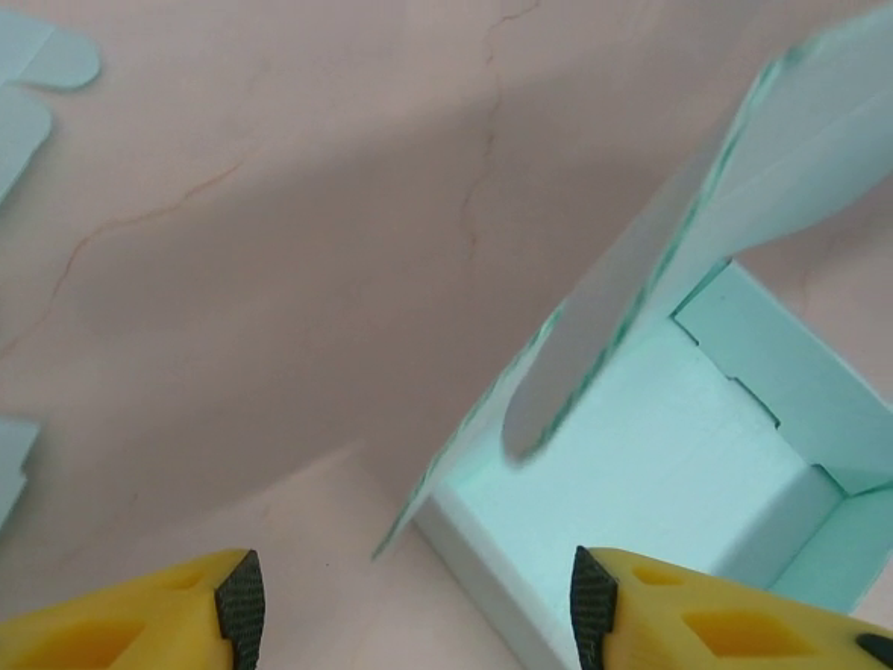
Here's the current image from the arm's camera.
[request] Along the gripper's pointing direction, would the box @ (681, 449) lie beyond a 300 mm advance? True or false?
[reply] False.
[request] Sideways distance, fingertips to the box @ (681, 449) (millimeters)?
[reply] Right: 105 mm.
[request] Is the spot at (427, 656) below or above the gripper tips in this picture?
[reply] Below.
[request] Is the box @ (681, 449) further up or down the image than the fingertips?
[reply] Up.
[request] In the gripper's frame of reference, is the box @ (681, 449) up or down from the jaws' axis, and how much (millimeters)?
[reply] Down: 62 mm.
